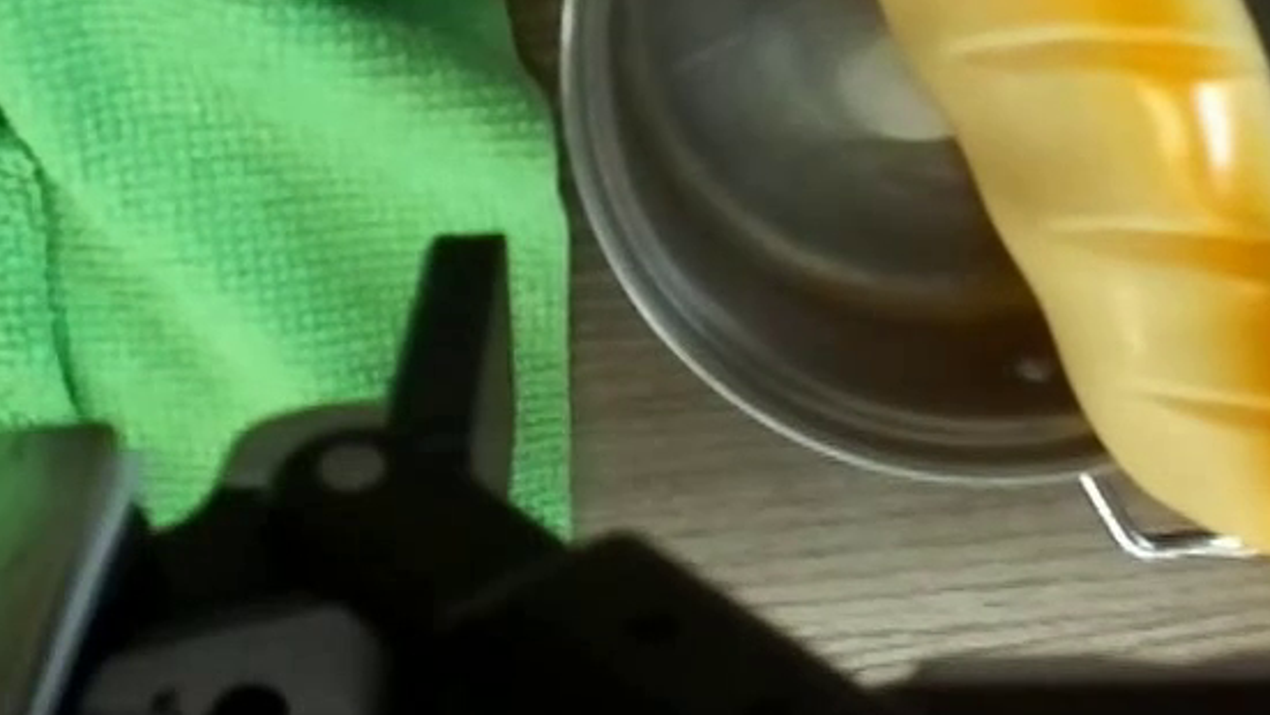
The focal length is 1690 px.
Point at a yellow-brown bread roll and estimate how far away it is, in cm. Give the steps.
Position in the image: (1105, 77)
Endpoints: (972, 174), (1259, 38)
Apparent size = sqrt((1259 - 972)^2 + (174 - 38)^2) = 318 px
Real size ≈ 3.1 cm
Distance from the camera = focal length * real size / apparent size = 1690 * 3.1 / 318 = 16.5 cm
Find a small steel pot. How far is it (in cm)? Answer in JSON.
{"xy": [692, 192], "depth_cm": 20.0}
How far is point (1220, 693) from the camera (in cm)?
9.5
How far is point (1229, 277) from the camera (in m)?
0.16
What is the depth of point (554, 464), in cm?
21.7
